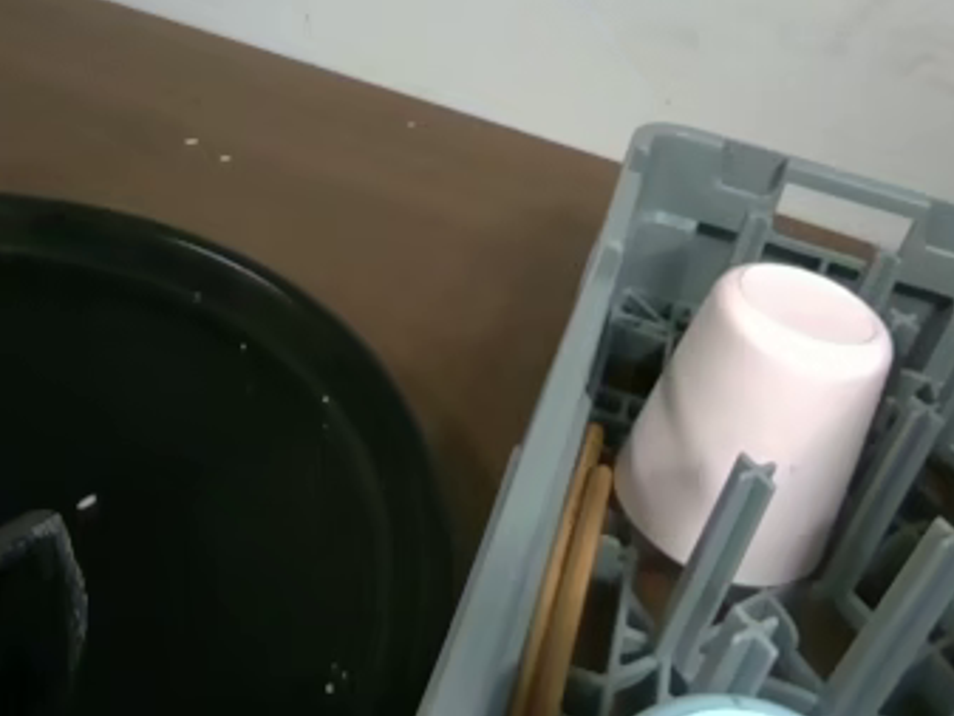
Operator: What lateral offset separates the pink cup at [765, 394] from the gripper's fingertips? Tell me briefly.
Robot: 7.4cm right.
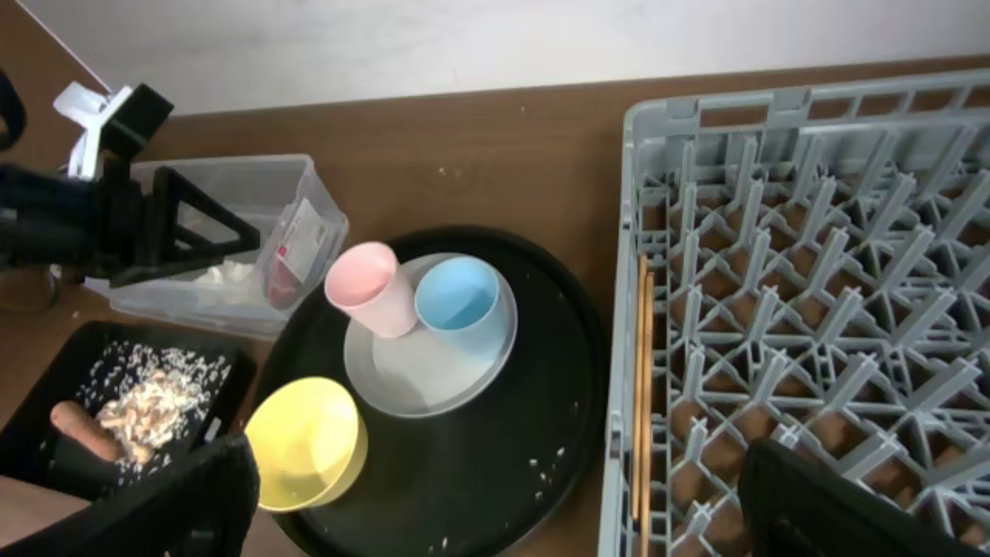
Operator: What lateral offset separates the pink cup at [368, 291] from the gripper's fingertips? Tell me briefly.
Robot: 12.6cm left.
